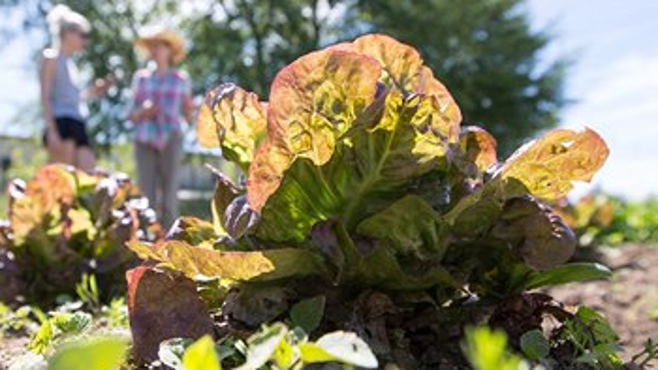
Operator: How far away from the viewer does the leaf at column 230, row 262 sit?
[A] 42.3 cm [B] 9.5 cm [C] 20.1 cm [D] 4.5 cm
Robot: [A] 42.3 cm
Operator: Please report the distance between the lens and the lettuce plant at column 363, row 196.
[A] 94.2 cm [B] 197.2 cm [C] 45.0 cm
Robot: [C] 45.0 cm
Operator: Find the distance between the surface at column 260, row 237 and the camera.
[A] 24.2 cm [B] 92.3 cm [C] 47.2 cm
Robot: [C] 47.2 cm
Operator: Please verify whether the lens is less than 20 cm from the surface at column 185, row 290.
[A] No [B] Yes
Robot: [A] No
Operator: Please estimate how far the leaf at column 230, row 262 lies from the lettuce plant at column 363, row 196.
[A] 9.2 cm [B] 17.1 cm
Robot: [A] 9.2 cm
Operator: How far is the surface at column 446, row 312 from me, looking through this camera?
[A] 46.7 cm [B] 29.2 cm
Robot: [A] 46.7 cm
Operator: What's the camera's distance to the surface at column 516, row 318?
[A] 21.7 cm [B] 45.6 cm
Robot: [B] 45.6 cm
